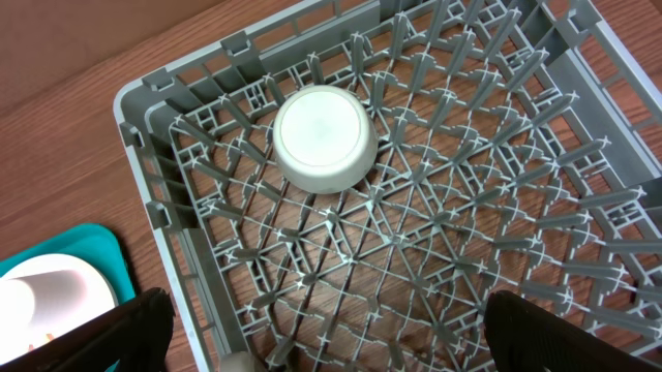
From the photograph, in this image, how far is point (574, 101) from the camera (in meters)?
0.375

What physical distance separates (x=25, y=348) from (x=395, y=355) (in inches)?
17.49

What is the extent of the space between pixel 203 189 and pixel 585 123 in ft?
1.505

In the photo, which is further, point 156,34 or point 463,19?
point 156,34

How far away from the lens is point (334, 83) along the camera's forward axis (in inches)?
16.93

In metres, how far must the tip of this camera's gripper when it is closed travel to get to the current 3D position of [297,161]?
0.246

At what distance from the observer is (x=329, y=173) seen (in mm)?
330

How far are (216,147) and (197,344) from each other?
23.8 centimetres

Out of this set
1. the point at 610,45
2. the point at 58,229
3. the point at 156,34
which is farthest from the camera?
the point at 156,34

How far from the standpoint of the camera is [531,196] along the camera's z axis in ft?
1.257

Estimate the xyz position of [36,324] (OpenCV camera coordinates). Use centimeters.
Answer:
(-30.6, 14.7, 34.9)

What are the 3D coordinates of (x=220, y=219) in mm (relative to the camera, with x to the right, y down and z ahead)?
(-134, 44, 419)

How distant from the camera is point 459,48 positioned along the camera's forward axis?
377 mm

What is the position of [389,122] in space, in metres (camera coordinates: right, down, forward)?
(0.077, -0.078, 0.420)

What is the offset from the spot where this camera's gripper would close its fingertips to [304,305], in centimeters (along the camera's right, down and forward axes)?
(-2.7, 10.6, 29.6)

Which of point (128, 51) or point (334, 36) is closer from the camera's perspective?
point (334, 36)

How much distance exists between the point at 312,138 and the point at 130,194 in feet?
0.919

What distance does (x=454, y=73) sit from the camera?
1.363 feet

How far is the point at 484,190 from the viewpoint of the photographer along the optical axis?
390mm

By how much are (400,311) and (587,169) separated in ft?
0.853

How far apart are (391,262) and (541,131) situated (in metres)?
0.234

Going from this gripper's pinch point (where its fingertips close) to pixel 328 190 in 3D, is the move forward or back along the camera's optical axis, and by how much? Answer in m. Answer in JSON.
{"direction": "forward", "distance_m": 0.265}

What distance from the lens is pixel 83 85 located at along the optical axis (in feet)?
1.606

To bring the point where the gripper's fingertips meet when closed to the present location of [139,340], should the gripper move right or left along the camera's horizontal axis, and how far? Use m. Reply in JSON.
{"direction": "left", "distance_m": 0.045}

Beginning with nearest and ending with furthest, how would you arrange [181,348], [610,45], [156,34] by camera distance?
[610,45], [181,348], [156,34]

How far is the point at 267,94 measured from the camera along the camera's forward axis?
0.440 m
